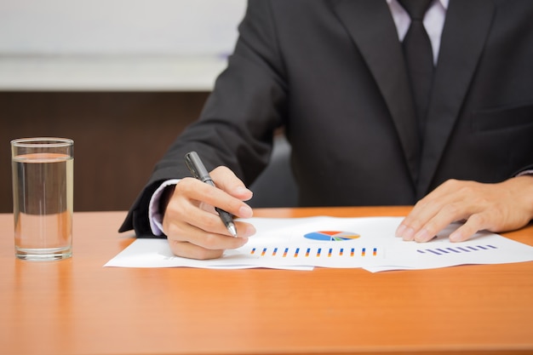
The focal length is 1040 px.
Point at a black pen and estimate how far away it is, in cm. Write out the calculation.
Location: (208, 180)
Edges: (188, 152), (236, 236)
Size in pixels = sqrt((236 - 188)^2 + (236 - 152)^2) = 97 px
Physical size: about 11.4 cm
Distance = focal length * physical size / size in pixels = 1040 * 11.4 / 97 = 122.2 cm
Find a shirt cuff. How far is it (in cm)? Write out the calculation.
Location: (155, 208)
Edges: (153, 234), (167, 180)
Size in pixels = sqrt((167 - 153)^2 + (234 - 180)^2) = 56 px
Physical size: about 7.1 cm
Distance = focal length * physical size / size in pixels = 1040 * 7.1 / 56 = 131.9 cm
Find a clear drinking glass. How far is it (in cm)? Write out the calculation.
Location: (42, 197)
Edges: (42, 137), (43, 260)
Size in pixels = sqrt((43 - 42)^2 + (260 - 137)^2) = 123 px
Physical size: about 13.8 cm
Distance = focal length * physical size / size in pixels = 1040 * 13.8 / 123 = 116.7 cm
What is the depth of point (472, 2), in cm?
169.8
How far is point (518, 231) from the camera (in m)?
1.33
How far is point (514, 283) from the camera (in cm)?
105.8
